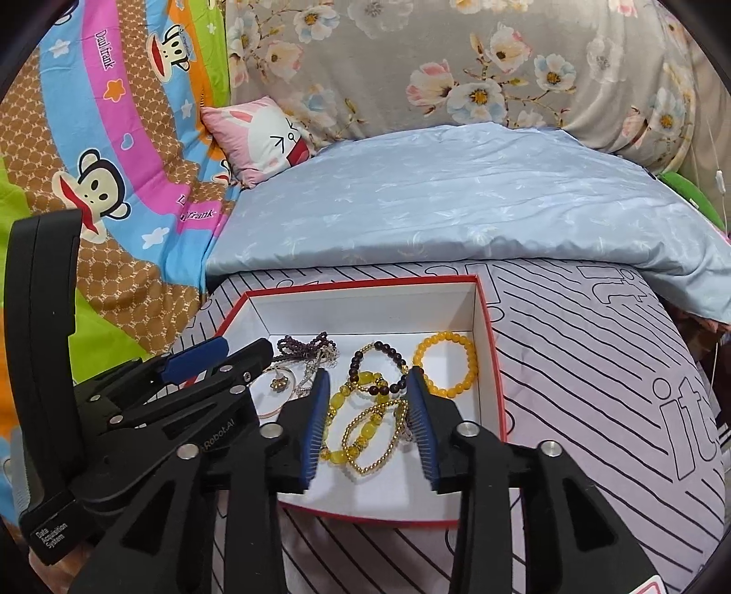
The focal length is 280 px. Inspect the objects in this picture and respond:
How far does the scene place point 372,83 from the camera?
31.11 inches

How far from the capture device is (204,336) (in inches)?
13.36

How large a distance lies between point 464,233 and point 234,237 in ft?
1.342

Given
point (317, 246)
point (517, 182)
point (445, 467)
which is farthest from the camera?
point (517, 182)

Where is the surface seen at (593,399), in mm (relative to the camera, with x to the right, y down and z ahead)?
(188, 76, 170)

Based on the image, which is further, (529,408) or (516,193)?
(516,193)

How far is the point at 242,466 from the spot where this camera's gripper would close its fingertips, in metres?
0.076

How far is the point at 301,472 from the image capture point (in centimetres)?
6.5

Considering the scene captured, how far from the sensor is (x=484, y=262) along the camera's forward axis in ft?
1.107

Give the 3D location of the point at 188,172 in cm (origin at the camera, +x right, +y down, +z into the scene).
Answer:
(-47.4, -35.7, 57.6)

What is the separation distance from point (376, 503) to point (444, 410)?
0.410ft

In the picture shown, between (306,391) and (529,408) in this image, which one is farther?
(306,391)

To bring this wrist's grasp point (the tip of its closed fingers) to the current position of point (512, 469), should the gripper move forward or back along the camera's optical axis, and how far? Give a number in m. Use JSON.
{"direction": "back", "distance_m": 0.067}

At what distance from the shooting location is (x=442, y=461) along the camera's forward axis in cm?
6.7

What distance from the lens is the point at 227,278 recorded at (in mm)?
452

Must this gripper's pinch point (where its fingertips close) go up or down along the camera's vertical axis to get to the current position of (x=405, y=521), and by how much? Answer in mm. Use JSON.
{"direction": "down", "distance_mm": 60}

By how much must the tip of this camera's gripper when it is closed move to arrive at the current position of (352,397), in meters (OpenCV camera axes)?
(-0.014, 0.040, 0.104)

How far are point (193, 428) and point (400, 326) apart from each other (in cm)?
21.7

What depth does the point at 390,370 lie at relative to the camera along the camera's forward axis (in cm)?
24.6

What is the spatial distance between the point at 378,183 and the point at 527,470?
1.901ft

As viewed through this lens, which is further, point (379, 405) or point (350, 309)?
point (350, 309)

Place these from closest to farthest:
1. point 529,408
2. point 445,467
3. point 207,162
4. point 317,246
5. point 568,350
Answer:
point 445,467 < point 529,408 < point 568,350 < point 317,246 < point 207,162

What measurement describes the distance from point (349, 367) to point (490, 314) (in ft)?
0.495

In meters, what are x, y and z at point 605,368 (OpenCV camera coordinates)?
(0.215, 0.055, 0.184)

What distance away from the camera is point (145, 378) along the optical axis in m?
0.122

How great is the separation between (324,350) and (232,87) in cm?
107.2

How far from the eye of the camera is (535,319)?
24.9 centimetres
